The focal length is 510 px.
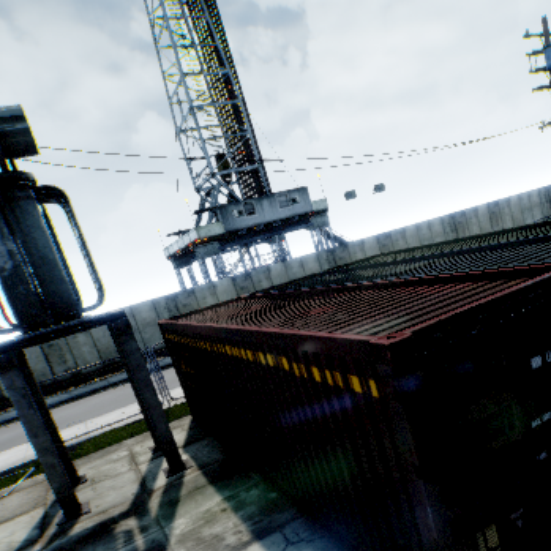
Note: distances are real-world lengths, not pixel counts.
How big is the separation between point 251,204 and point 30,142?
27779 millimetres

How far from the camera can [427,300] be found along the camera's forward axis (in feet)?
19.3

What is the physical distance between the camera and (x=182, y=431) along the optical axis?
1402 centimetres

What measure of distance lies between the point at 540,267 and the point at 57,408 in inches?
986

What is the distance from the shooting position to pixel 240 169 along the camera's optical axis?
4125 centimetres

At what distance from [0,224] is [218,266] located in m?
27.5

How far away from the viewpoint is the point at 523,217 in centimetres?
4164

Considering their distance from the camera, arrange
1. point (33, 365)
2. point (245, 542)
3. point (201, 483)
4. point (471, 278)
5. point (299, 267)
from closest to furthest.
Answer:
1. point (471, 278)
2. point (245, 542)
3. point (201, 483)
4. point (33, 365)
5. point (299, 267)

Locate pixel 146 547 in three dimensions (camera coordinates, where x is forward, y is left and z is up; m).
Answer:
(7.99, 2.09, -4.43)

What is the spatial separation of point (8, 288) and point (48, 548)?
15.8 ft

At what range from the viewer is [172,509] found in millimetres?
9117

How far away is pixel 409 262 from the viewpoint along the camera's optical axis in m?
11.7

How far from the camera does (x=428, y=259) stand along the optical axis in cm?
1111

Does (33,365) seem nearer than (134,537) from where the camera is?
No

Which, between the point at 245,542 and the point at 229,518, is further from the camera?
the point at 229,518

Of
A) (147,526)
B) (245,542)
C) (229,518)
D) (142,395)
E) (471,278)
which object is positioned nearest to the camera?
(471,278)

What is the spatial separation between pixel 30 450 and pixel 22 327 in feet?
30.6

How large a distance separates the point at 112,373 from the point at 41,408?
59.3ft

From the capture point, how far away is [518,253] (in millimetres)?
7853

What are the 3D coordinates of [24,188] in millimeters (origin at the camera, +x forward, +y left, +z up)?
(10499, 4479, 1453)

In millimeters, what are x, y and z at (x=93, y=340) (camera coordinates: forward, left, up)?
(29696, 9849, -3836)

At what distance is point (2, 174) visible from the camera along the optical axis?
10.1 meters
